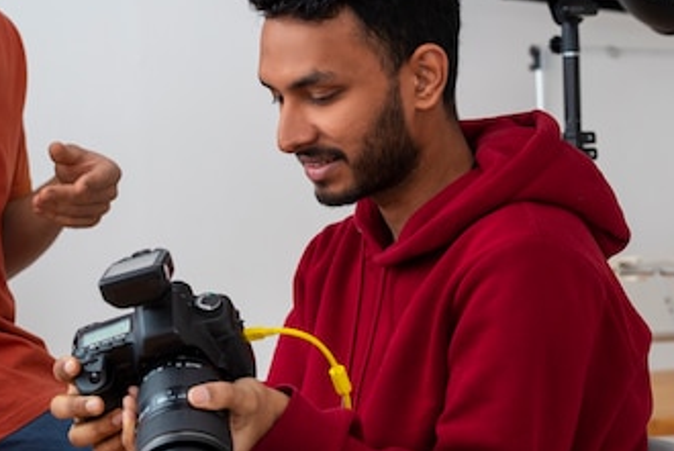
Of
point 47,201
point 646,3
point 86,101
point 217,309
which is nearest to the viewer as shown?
point 217,309

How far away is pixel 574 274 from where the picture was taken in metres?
1.20

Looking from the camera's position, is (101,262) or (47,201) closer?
(47,201)

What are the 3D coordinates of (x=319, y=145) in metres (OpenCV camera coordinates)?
(-0.01, -0.06, 1.27)

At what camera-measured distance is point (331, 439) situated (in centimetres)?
112

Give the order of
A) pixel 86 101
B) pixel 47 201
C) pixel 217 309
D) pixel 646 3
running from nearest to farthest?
pixel 217 309, pixel 47 201, pixel 646 3, pixel 86 101

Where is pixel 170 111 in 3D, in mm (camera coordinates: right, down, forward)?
(-319, -219, 3103)

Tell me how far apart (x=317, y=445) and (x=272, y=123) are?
2.14 m

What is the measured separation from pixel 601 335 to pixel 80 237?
1905mm

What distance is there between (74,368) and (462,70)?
2417 millimetres

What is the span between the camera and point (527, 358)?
1160mm

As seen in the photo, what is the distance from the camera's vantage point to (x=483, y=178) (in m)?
1.26

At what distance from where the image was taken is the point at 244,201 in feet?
10.5

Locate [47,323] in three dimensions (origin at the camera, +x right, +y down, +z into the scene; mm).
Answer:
(-527, 179, 2959)

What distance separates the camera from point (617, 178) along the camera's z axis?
3521 mm

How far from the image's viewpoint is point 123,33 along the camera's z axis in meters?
3.05

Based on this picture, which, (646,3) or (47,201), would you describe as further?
(646,3)

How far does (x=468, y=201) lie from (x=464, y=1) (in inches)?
87.5

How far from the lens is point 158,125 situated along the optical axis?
3087 millimetres

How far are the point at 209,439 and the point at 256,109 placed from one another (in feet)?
7.38

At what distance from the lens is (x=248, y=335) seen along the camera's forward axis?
1145 mm

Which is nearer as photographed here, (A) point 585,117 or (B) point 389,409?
(B) point 389,409

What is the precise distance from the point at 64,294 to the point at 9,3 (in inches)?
21.4
